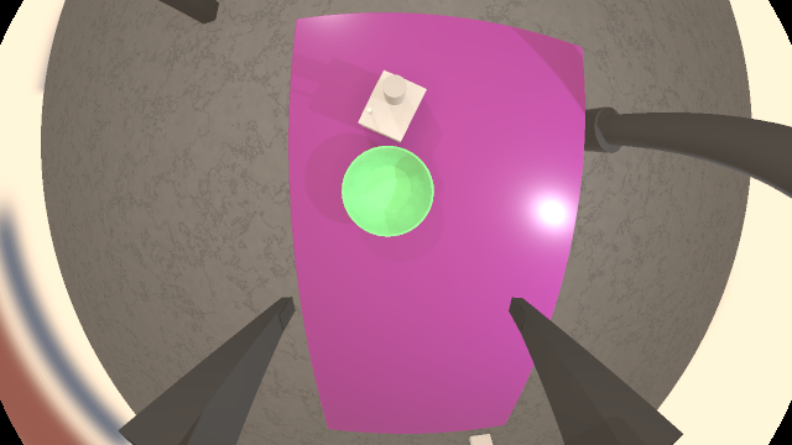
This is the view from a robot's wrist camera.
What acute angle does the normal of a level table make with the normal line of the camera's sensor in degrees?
15

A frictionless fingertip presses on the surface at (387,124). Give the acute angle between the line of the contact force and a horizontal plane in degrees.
90

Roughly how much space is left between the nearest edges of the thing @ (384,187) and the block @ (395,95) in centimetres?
0.8

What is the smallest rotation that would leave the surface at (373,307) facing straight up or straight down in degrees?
0

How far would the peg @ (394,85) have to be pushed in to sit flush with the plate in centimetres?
5.5

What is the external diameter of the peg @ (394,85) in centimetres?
2.8

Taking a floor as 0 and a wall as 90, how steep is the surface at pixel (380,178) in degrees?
1

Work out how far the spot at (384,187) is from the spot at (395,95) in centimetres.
16.4

